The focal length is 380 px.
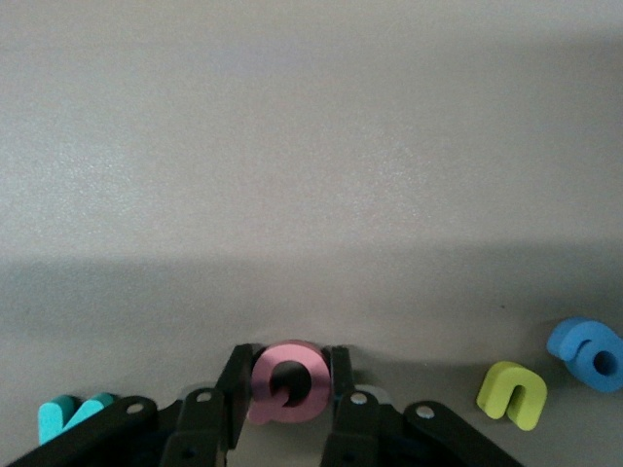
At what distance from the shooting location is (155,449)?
106 millimetres

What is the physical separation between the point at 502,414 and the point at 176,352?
0.450 feet

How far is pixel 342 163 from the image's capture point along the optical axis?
158mm

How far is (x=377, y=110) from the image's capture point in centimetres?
15.9

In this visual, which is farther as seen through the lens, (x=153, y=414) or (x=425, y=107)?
(x=425, y=107)

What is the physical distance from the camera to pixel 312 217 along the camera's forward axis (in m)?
0.158

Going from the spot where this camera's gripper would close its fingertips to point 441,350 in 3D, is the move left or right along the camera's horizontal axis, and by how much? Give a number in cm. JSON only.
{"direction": "right", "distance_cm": 6.5}

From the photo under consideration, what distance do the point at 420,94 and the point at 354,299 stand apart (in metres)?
0.091

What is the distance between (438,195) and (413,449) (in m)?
0.099

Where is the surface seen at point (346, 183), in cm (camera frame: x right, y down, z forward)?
(1.3, -2.3, 15.8)

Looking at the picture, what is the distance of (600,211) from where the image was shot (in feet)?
0.537

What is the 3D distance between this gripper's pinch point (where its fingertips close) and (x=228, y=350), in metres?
0.031

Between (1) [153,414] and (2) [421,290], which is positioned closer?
(1) [153,414]

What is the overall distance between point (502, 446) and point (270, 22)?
20.6 cm

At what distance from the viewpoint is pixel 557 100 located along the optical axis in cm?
16.2

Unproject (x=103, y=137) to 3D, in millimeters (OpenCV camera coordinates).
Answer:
(-86, -41, 153)

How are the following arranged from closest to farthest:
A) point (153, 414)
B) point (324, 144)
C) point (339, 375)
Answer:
point (153, 414)
point (339, 375)
point (324, 144)

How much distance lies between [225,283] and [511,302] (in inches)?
4.83

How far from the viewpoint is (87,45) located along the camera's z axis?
0.499 feet

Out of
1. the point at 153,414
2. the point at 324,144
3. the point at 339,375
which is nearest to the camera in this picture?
the point at 153,414

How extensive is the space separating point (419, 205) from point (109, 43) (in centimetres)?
14.4

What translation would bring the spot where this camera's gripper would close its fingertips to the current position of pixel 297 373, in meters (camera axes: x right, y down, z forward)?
(0.003, -0.006, -0.009)

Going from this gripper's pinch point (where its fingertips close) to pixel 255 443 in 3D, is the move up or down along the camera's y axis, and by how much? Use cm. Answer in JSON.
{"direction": "down", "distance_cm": 2.4}

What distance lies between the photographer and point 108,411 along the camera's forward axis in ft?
0.373

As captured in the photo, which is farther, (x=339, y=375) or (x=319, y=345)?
(x=319, y=345)

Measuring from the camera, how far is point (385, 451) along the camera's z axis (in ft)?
0.349

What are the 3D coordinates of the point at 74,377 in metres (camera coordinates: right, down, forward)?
(-0.099, 0.057, 0.154)
